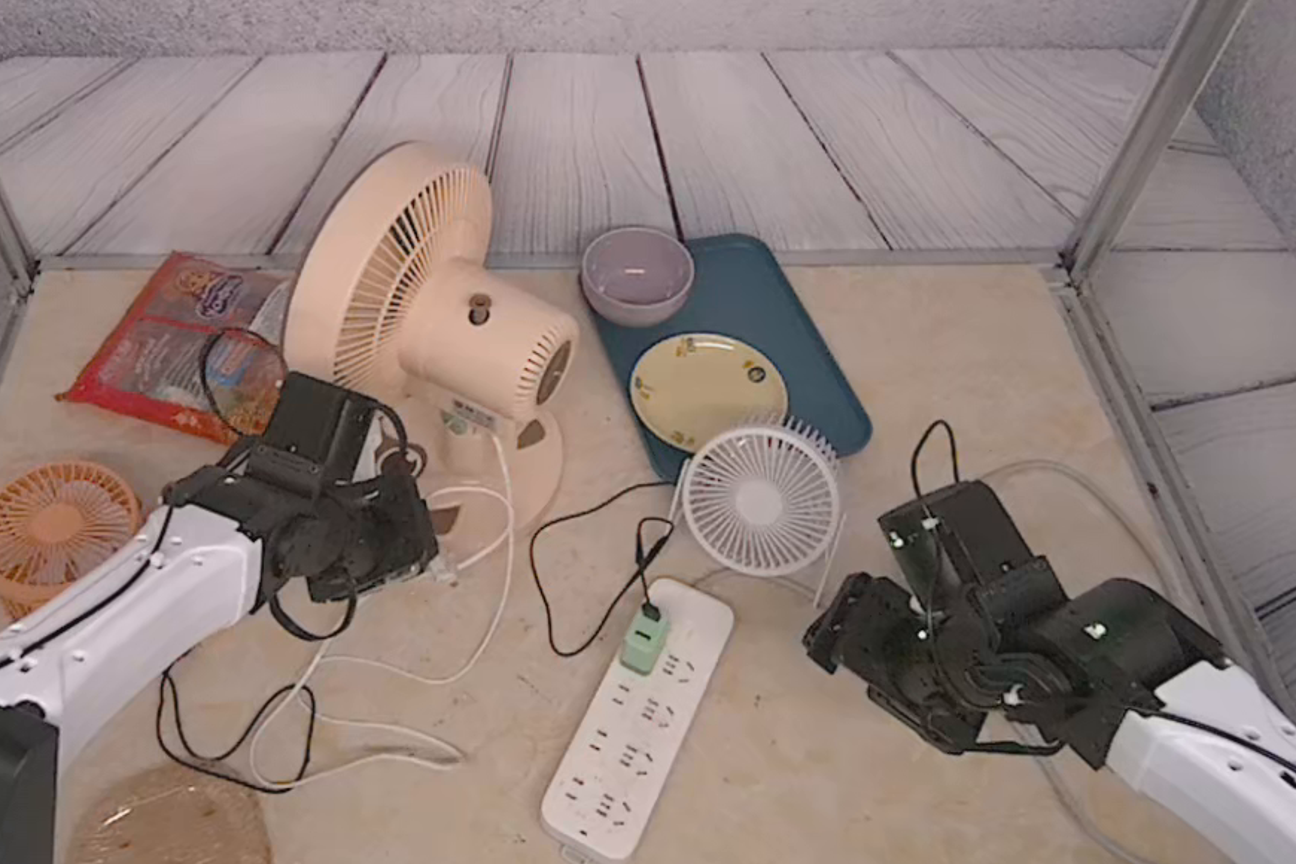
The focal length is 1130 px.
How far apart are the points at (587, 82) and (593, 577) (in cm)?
47.4
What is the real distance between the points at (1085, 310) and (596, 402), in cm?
57.4
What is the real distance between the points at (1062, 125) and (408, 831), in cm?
92.3
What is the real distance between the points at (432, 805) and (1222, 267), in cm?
86.4
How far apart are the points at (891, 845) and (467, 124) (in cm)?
74.2
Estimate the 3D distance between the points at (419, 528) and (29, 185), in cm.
66.4
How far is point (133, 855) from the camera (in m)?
0.835
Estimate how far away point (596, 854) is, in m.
0.822
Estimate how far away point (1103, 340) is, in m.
1.220
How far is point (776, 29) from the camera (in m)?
1.060
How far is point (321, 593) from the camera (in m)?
0.812
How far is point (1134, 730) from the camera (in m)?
0.514
